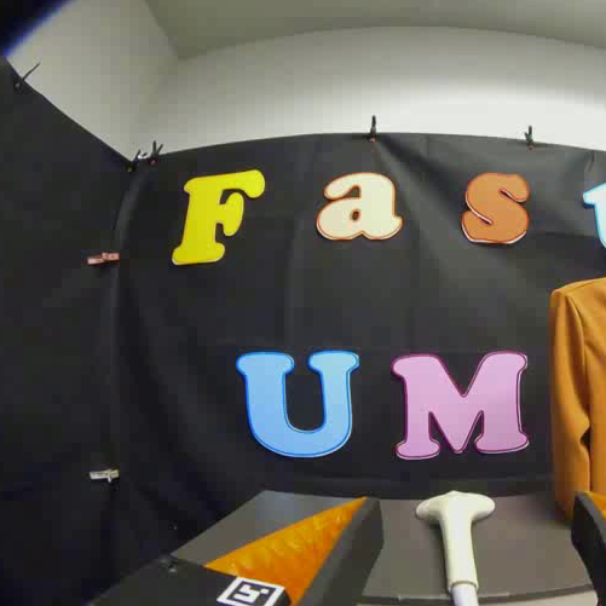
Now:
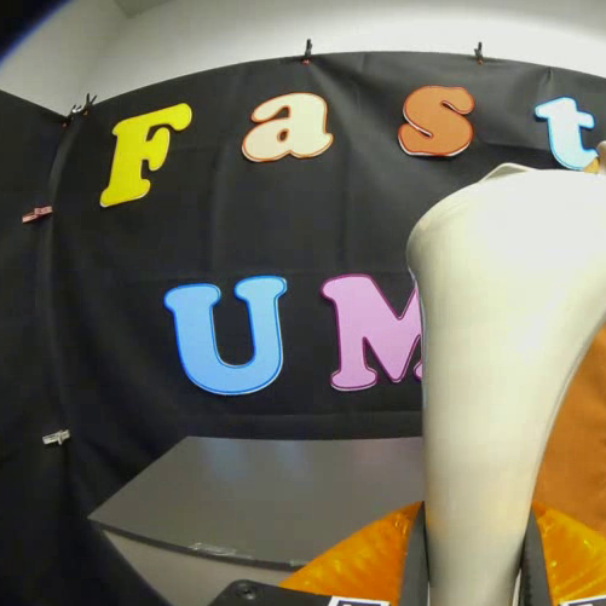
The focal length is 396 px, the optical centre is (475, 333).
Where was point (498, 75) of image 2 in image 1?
[548, 161]
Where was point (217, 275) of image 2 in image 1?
[291, 345]
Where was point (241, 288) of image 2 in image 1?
[314, 360]
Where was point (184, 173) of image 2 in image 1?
[257, 241]
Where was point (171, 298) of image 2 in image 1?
[244, 362]
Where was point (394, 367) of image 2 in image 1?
[457, 439]
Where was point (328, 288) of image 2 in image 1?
[398, 366]
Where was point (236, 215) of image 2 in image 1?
[310, 290]
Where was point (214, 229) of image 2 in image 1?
[289, 301]
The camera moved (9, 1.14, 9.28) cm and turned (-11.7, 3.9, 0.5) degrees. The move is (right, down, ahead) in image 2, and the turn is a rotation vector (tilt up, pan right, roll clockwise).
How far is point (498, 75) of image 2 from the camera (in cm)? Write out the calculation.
Match in image 1: (548, 161)
Lens distortion: too large to triangulate
Estimated depth ≈ 98.0 cm
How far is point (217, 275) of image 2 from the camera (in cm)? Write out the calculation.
Match in image 1: (291, 345)
Lens distortion: too large to triangulate
Estimated depth ≈ 81.4 cm
